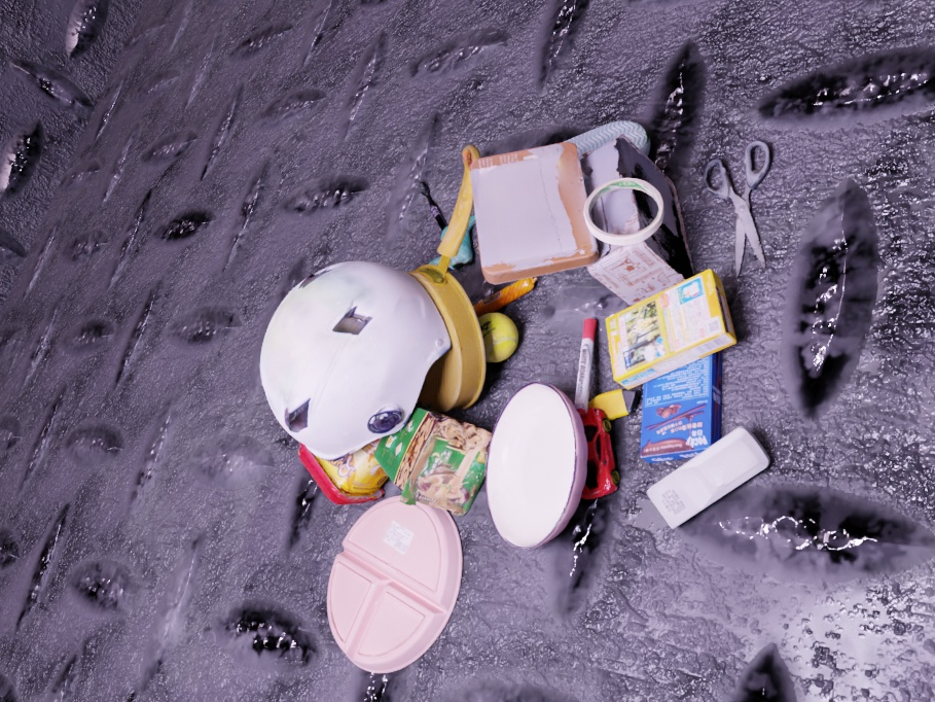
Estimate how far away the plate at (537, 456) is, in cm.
108.9
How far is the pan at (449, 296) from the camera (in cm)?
121.6
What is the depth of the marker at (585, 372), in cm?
112.7
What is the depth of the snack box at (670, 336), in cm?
104.6
